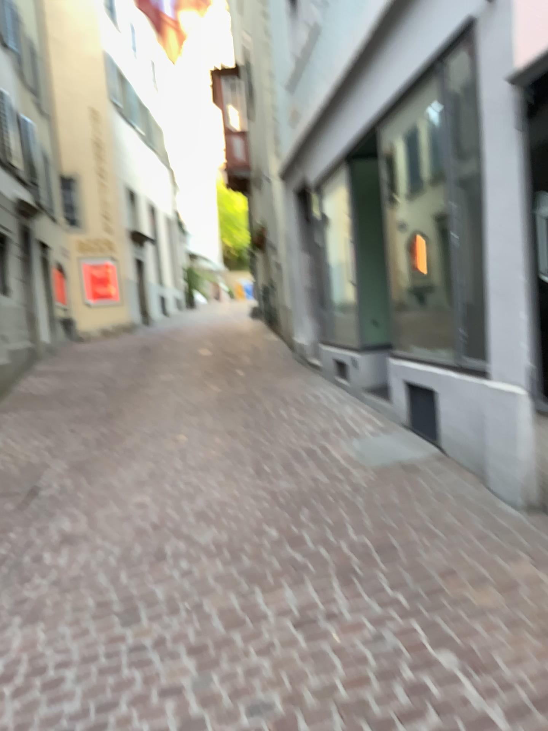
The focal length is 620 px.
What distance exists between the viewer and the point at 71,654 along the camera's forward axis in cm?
247

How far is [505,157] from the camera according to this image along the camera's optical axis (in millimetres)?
2928

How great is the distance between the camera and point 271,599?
259 centimetres

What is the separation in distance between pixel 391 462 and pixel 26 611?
7.65 feet

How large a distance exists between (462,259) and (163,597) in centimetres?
244

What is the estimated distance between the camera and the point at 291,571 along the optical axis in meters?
2.81

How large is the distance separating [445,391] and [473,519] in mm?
1139

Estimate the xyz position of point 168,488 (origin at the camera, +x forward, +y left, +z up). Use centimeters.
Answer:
(420, 71, -89)

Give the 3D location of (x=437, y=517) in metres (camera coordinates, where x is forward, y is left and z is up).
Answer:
(3.12, -0.83, -0.81)

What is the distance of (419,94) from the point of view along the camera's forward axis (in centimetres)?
401

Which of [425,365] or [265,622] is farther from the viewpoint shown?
[425,365]

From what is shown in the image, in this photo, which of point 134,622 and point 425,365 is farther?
point 425,365

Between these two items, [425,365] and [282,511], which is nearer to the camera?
[282,511]

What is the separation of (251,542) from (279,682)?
44.3 inches

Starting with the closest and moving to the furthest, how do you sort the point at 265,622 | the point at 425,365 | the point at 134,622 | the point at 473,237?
the point at 265,622 < the point at 134,622 < the point at 473,237 < the point at 425,365

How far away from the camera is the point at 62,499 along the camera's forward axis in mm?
4301

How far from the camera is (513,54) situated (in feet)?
9.09

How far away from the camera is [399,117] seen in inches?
175

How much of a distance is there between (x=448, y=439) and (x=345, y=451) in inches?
31.0

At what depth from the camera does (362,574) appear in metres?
2.69

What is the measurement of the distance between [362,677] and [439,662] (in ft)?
0.85

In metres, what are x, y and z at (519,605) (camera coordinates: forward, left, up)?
(2.27, -0.91, -0.91)

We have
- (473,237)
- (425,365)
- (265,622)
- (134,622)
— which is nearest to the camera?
(265,622)
